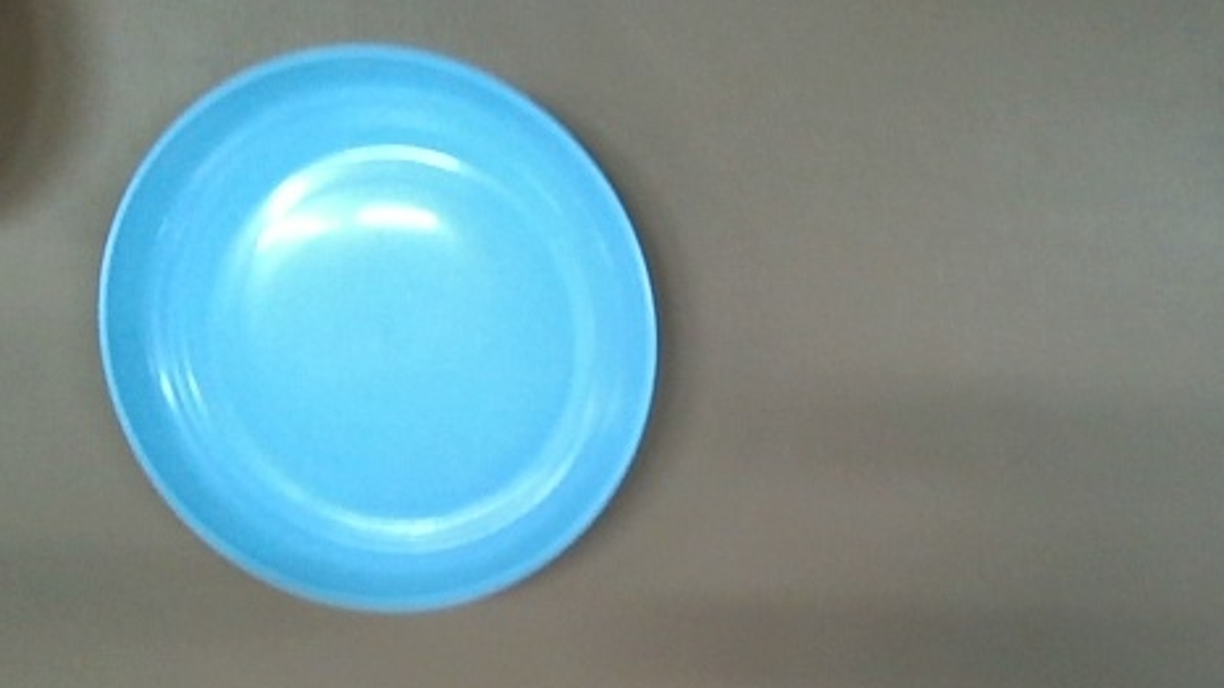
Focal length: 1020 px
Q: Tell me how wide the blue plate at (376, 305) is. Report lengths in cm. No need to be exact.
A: 20 cm
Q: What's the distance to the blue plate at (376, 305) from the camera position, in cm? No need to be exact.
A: 38 cm
